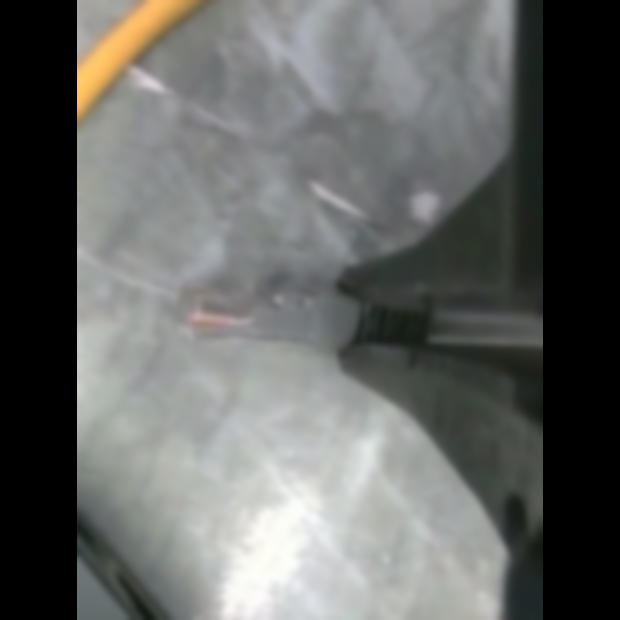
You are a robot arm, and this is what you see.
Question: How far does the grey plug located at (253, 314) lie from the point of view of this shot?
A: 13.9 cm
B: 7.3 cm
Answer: A

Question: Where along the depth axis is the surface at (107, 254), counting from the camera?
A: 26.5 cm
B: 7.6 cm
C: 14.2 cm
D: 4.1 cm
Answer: C

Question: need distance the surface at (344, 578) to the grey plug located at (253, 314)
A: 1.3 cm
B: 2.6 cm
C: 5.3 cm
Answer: C

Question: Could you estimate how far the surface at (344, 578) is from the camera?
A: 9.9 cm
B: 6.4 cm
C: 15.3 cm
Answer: C

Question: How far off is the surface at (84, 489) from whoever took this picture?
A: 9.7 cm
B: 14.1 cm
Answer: B

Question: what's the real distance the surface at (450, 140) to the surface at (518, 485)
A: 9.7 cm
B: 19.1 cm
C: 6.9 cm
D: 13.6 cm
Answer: A

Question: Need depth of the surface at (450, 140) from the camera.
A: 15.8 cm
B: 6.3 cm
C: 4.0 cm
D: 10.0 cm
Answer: A

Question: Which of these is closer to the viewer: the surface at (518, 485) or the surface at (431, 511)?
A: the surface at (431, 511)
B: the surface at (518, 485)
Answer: B

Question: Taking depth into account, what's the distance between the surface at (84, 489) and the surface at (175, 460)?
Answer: 1.6 cm

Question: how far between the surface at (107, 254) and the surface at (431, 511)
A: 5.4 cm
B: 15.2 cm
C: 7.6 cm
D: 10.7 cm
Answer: C

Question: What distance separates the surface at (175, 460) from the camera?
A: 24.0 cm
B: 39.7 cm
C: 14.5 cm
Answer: C

